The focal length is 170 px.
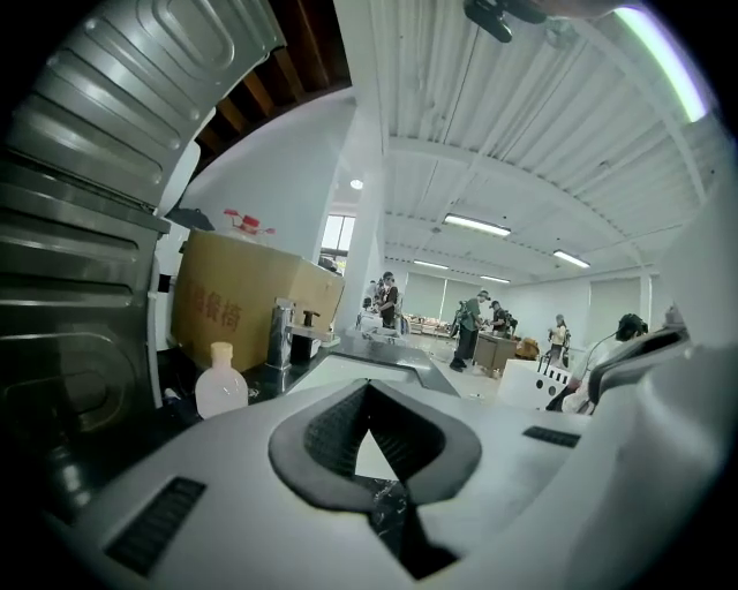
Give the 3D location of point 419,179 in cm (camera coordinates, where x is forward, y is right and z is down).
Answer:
(228.1, 77.6, -175.4)

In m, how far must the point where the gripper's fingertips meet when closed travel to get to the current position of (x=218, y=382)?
0.23

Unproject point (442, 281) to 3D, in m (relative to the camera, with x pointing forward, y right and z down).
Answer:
(4.548, 2.046, -0.377)

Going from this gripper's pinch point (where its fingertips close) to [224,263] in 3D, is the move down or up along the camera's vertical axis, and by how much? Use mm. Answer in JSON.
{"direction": "up", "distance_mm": 156}

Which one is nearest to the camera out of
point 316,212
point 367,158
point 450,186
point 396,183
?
point 316,212

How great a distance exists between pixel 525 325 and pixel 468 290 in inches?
83.30

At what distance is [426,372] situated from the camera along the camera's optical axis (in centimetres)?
54.0

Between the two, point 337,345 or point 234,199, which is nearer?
point 337,345

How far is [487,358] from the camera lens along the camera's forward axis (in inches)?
118.33

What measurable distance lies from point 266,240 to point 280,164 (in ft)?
3.19

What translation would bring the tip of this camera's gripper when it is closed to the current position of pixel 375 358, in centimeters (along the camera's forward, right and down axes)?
(52.0, 2.1, 18.5)

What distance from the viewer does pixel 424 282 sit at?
15.083 feet

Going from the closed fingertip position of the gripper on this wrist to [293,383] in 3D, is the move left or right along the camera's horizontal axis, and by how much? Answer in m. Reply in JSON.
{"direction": "left", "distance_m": 0.169}

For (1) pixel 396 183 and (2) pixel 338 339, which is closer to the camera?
(2) pixel 338 339

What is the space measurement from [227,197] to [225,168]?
0.38 metres

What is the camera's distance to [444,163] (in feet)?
6.00

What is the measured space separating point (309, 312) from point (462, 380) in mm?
3140

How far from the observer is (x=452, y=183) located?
2.18m

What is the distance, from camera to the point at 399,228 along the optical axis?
388.7 centimetres

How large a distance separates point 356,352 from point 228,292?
0.50 metres

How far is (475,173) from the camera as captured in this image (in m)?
1.83

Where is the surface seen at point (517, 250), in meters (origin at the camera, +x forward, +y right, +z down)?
(3.473, 3.709, -1.116)

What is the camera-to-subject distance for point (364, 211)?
1.93m

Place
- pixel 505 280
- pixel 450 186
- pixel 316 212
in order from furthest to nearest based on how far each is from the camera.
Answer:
1. pixel 505 280
2. pixel 450 186
3. pixel 316 212

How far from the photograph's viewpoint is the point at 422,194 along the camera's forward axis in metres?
2.63

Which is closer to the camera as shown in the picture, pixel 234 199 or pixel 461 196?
pixel 234 199

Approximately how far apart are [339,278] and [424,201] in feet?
9.28
